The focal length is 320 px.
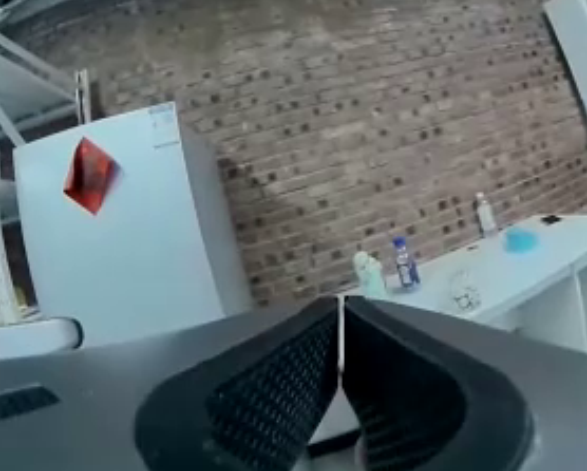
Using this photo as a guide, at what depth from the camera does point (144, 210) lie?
778mm

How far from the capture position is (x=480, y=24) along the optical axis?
1.294 metres

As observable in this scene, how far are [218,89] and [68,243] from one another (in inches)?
35.82

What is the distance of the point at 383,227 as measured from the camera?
55.33 inches

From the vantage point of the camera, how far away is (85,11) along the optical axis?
127.1cm

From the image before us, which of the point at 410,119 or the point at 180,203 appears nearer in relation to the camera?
the point at 180,203

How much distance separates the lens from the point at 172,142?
0.765 metres

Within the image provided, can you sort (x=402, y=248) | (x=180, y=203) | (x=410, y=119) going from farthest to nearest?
(x=410, y=119)
(x=402, y=248)
(x=180, y=203)

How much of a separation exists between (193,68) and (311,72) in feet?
1.835

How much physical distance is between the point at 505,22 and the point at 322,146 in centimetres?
135.4

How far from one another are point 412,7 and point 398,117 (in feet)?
2.112

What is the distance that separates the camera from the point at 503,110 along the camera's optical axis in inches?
53.17

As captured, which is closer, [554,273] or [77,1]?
[554,273]

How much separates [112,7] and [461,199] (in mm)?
2031

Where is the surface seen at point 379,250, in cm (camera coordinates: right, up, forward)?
(37.8, -7.5, 141.5)

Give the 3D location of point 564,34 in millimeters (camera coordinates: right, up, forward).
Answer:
(1581, 1071, 1183)

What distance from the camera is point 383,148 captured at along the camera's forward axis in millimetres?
1367

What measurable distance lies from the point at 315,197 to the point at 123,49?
3.875ft

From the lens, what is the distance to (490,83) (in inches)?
52.53

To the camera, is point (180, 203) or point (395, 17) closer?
point (180, 203)

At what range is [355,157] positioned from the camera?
4.493ft

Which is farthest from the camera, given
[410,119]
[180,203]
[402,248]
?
[410,119]

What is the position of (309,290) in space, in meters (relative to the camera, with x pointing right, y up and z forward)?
(0.067, -0.241, 1.429)
